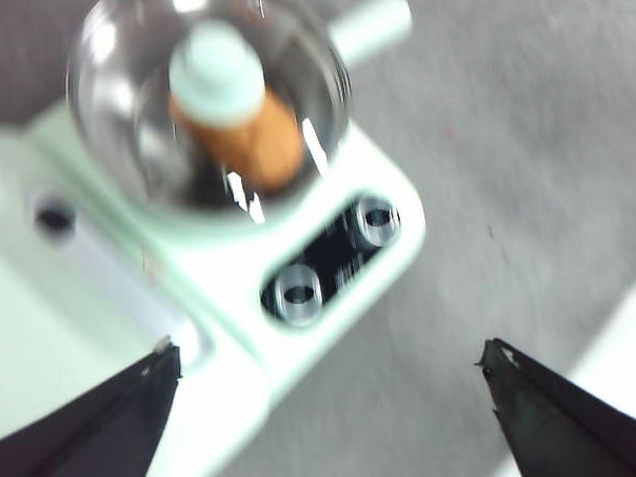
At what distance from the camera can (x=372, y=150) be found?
0.39m

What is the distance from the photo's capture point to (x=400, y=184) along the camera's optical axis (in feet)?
1.27

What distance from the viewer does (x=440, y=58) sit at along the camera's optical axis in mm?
482

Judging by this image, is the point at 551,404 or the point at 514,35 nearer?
the point at 551,404

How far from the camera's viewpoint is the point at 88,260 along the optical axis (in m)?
0.27

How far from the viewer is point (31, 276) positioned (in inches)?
11.57

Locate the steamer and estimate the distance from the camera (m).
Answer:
(336,126), 0.290 m

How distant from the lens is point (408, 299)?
43.0cm

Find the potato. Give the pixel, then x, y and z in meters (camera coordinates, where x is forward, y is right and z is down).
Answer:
[253, 145], at (0.283, -0.038, -0.055)

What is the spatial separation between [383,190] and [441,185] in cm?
10.1

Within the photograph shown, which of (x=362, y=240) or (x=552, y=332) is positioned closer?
(x=362, y=240)

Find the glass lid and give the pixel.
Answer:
(204,105)

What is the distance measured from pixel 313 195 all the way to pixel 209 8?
144 mm

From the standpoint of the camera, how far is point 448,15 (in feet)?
1.62

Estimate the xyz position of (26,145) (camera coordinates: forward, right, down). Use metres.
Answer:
(0.310, -0.184, -0.059)

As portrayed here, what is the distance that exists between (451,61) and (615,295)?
0.941ft

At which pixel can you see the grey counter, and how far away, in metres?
(536, 178), 0.478 metres

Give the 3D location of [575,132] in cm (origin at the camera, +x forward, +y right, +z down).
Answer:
(49.7, 27.0, -11.2)

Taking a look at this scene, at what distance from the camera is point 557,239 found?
0.47 meters

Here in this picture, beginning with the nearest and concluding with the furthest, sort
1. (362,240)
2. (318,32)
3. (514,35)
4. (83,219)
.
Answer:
(83,219), (318,32), (362,240), (514,35)

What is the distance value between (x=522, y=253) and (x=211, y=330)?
0.31 metres
